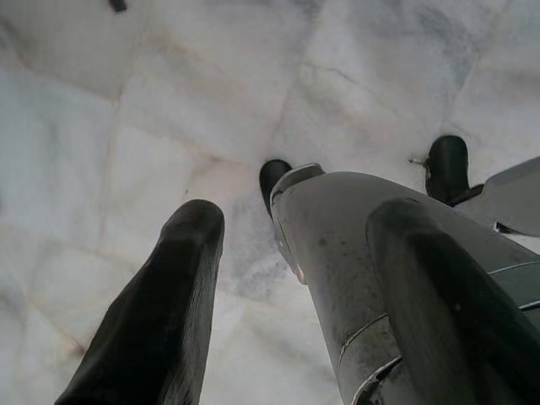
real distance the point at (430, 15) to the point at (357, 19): 12.4 centimeters
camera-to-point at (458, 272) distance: 6.6 centimeters
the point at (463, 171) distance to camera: 56.0 centimeters
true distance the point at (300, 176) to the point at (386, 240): 40.0 centimeters
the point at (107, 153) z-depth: 57.8 centimeters
